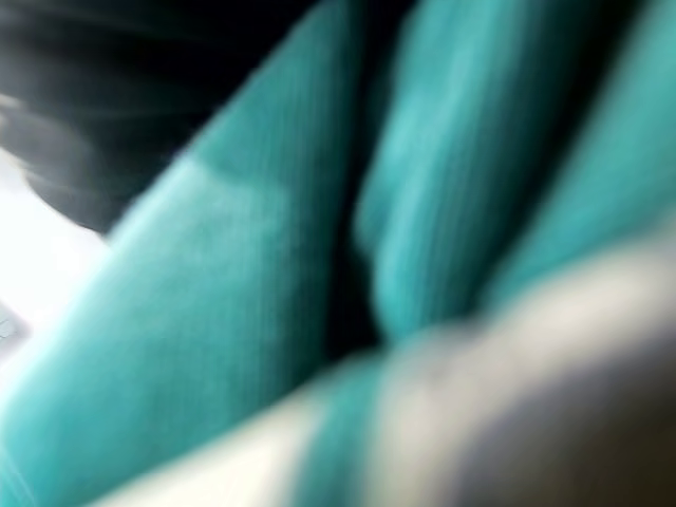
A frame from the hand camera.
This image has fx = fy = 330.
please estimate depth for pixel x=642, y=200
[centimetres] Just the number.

5.8

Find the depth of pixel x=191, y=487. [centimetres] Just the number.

6.2

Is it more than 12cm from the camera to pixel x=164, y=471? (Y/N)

N

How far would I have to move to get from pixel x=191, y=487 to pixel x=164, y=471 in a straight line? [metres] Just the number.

0.007

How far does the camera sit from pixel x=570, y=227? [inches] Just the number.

2.5

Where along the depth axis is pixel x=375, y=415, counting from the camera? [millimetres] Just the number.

58

